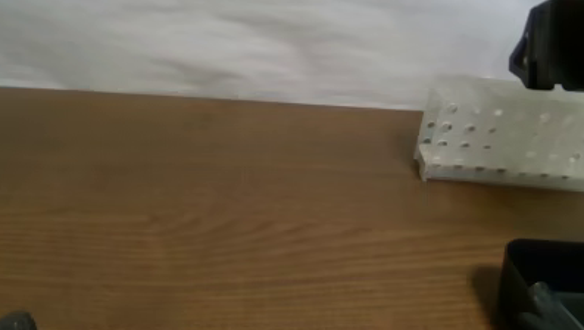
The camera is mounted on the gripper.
[request] how far away is the surface at (549,282) from the camera in this shot
[reply] Roughly 354 mm
[request] Work out how far the surface at (405,223) is from the surface at (484,49).
[reply] Roughly 300 mm
[request] the surface at (405,223) or the surface at (203,301) nearer to camera
[reply] The surface at (203,301)
[request] What's the depth of the surface at (400,277) in this frame?
[reply] Roughly 365 mm
[request] Please tell me the depth of the surface at (309,220) as seen from the camera.
[reply] Roughly 416 mm
